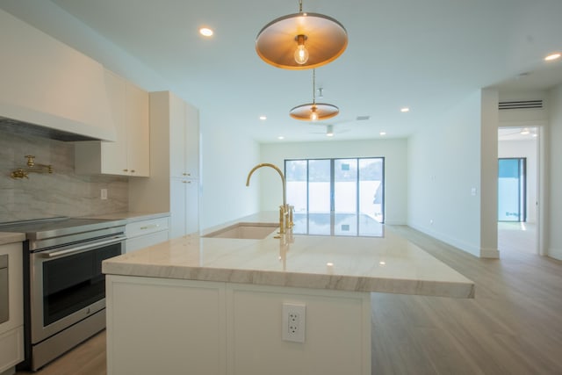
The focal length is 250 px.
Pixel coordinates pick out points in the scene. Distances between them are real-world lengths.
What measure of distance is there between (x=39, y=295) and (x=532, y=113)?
673 cm

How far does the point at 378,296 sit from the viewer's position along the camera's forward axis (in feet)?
9.22

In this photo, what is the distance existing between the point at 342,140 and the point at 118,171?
21.9ft

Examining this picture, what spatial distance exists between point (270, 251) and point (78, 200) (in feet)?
7.69

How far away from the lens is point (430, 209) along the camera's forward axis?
239 inches

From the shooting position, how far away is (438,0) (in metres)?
2.13

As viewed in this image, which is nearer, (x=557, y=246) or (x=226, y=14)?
(x=226, y=14)

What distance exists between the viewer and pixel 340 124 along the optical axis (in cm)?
611

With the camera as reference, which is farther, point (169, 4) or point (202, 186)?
point (202, 186)

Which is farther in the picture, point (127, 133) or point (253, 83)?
point (253, 83)

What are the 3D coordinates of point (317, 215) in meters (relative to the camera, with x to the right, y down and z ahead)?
(0.36, 0.28, 2.53)

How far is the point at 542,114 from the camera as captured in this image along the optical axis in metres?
4.27

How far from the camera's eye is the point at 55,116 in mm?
1815

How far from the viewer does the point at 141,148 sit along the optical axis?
113 inches

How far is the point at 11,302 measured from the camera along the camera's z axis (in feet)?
5.11

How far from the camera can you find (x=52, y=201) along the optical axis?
2.22 metres

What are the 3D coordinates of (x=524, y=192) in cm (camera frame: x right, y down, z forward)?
(806, 17, 835)

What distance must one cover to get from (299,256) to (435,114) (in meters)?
5.73

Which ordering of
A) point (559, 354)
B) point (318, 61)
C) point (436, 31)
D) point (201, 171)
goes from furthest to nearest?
point (201, 171) > point (436, 31) > point (559, 354) > point (318, 61)

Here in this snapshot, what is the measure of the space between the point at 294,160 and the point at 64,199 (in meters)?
6.73

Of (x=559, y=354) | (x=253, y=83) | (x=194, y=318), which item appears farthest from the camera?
(x=253, y=83)

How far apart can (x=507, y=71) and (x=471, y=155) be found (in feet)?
4.70

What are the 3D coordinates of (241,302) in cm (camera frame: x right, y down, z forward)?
(-14, 41, 91)
